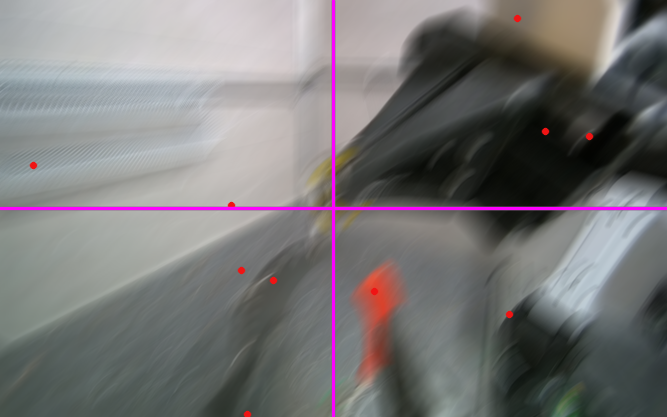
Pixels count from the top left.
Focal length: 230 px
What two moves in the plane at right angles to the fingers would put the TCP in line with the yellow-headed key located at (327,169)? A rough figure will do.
Left by 0 cm and up by 5 cm
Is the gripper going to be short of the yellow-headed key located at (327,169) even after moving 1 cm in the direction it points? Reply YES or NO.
YES
